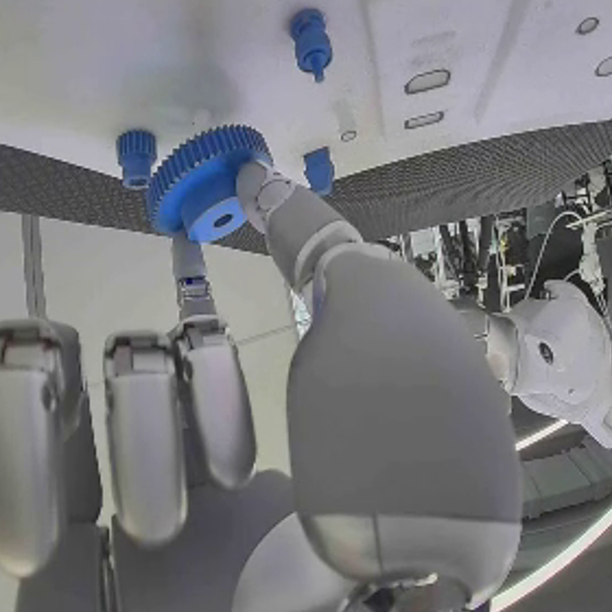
Q: Compute the depth difference, the point at (x=466, y=103) minus the peg at (x=311, y=40). Roughly is fine.
A: That's about 65 millimetres.
Q: Depth check: is the point at (x=256, y=381) in front of the point at (x=42, y=189) from the camera's point of view? True or false?
A: False.
Q: Is it the point at (x=324, y=151) or the point at (x=232, y=280) that's closer to the camera?
A: It looks like the point at (x=324, y=151) is nearer.
Q: In this photo, does the point at (x=313, y=121) lie less than 90 millimetres from the point the shot was taken from? True or false?
A: False.
Q: The point at (x=75, y=259) — depth? Roughly is fine.
A: It's 818 millimetres away.
Q: Compute the norm of the vector from the peg at (x=311, y=40) to the point at (x=313, y=121). Roughly is fine.
A: About 77 millimetres apart.
Q: Calculate the distance from the point at (x=466, y=103) to the point at (x=42, y=189). Roughly is fine.
A: Somewhere around 286 millimetres.
